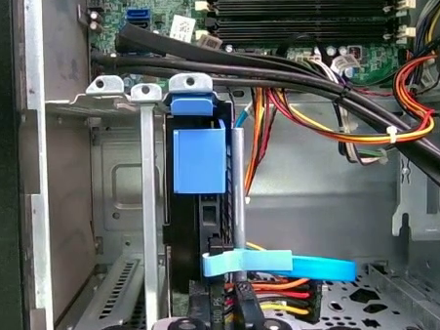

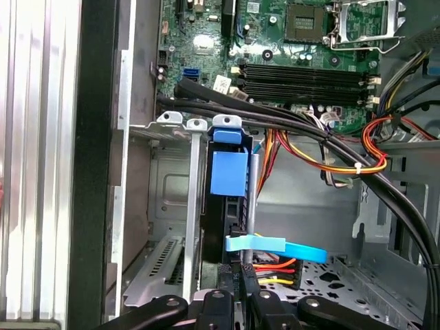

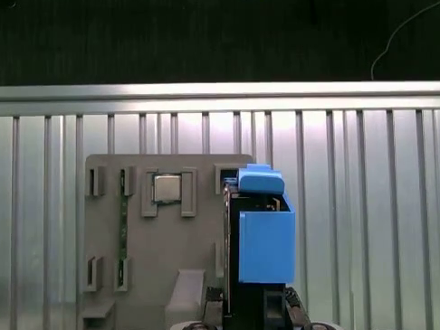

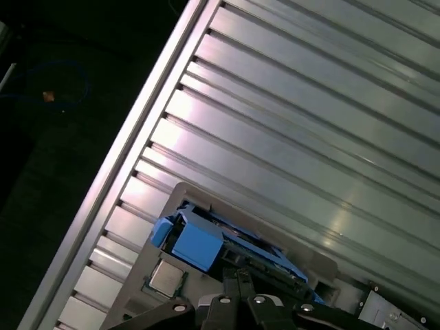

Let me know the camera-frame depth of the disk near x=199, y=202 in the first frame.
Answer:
160 mm, roughly.
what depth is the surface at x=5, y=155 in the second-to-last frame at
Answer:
The surface at x=5, y=155 in the second-to-last frame sits about 449 mm away.
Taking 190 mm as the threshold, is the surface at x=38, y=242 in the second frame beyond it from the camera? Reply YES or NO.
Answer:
YES.
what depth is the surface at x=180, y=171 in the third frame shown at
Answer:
That's 439 mm.
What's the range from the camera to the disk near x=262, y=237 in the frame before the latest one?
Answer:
121 mm, roughly.
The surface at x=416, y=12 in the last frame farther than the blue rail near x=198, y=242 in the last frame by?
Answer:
Depth difference is 174 mm.
